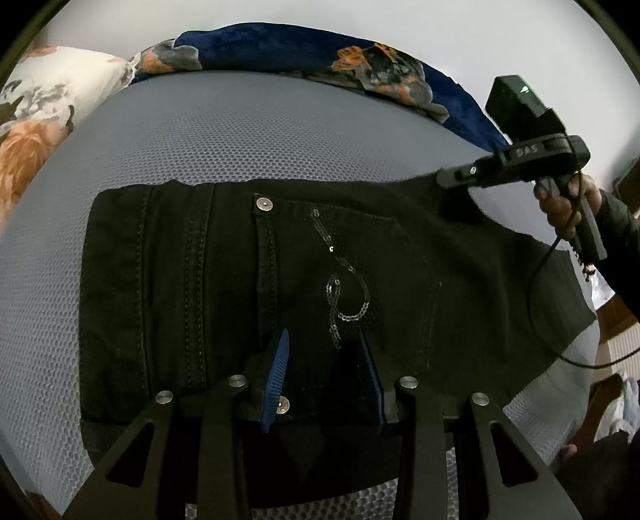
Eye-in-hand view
Q: What's the range from the camera to the spot at [291, 389]? (in centimetres) Just the number.
A: 10.8
Q: What's the z-distance of the spot at [189, 257] from the camera? (in centimetres) Just the number.
A: 11.7
Q: Depth reading at the spot at [208, 241]? (in centimetres) Just the number.
A: 12.2
Q: Which one is farther, camera-wise: the spot at [307, 95] or the spot at [268, 282]?
A: spot at [307, 95]
